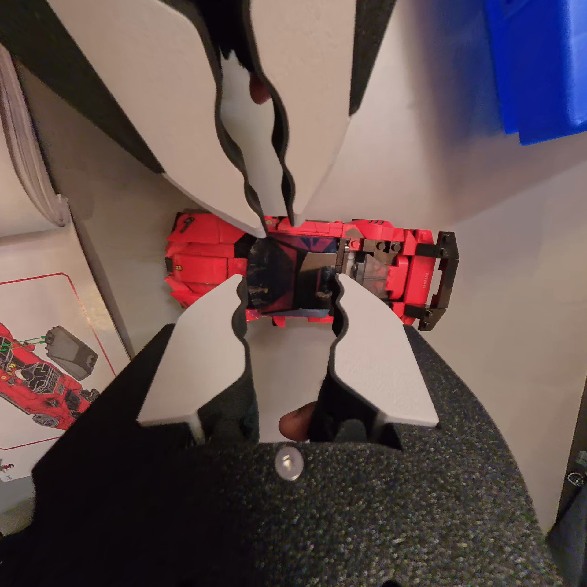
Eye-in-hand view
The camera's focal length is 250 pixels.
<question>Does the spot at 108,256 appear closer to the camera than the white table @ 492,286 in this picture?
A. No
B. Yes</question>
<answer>B.</answer>
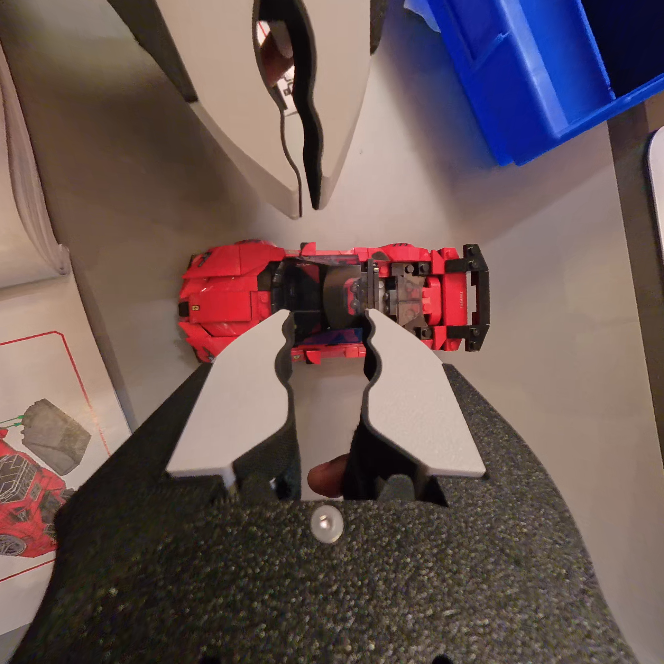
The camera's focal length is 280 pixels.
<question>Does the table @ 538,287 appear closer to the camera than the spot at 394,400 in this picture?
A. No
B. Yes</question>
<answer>A.</answer>
